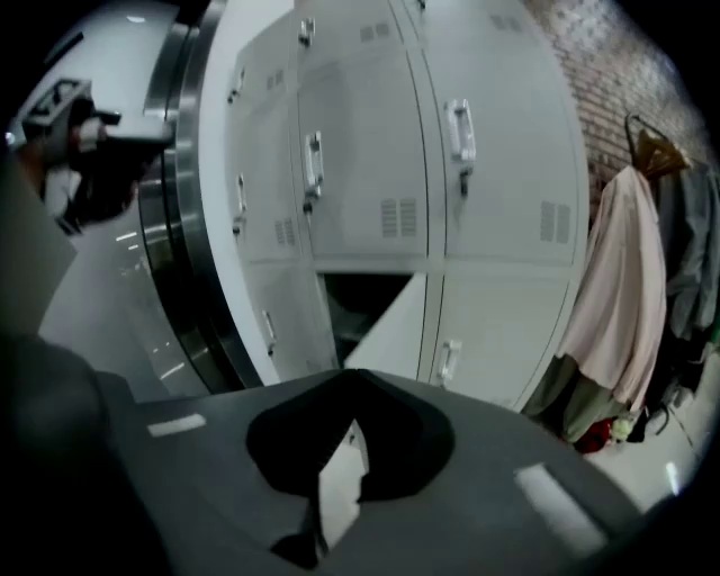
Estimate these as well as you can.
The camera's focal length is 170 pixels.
the spot at pixel (273, 393) depth: 2 in
